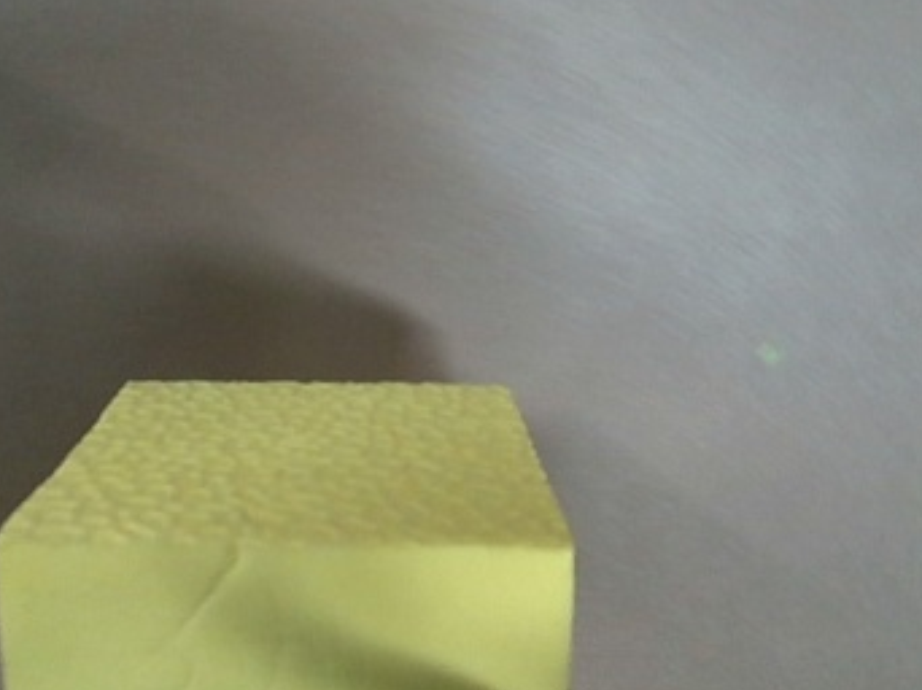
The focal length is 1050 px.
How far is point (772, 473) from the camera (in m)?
0.194
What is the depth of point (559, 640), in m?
0.107
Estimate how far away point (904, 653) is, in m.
0.201
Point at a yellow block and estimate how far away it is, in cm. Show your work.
Pixel: (284, 597)
Opposite edges: (4, 652), (567, 652)
Size in the image = 567 − 4 = 563 px
True size ≈ 5.7 cm
Distance from the camera = focal length × true size ÷ size in the image = 1050 × 5.7 ÷ 563 = 10.6 cm
